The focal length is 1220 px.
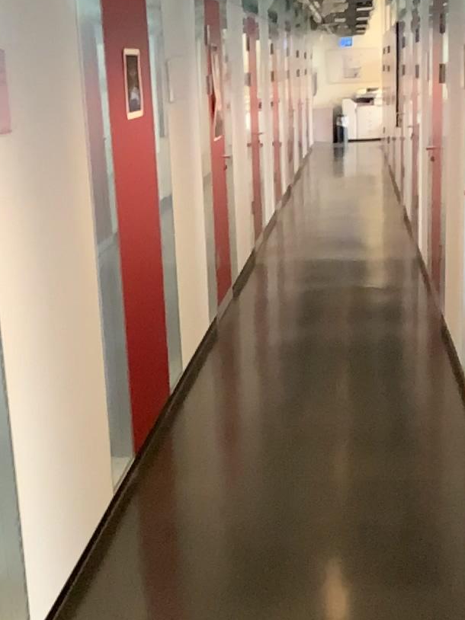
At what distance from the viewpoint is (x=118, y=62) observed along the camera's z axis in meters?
4.98

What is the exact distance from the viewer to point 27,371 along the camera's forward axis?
3.54 m

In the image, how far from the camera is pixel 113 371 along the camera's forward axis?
482 cm

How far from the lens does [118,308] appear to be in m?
4.93

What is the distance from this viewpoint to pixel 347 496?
477cm

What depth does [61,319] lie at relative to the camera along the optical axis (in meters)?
4.01
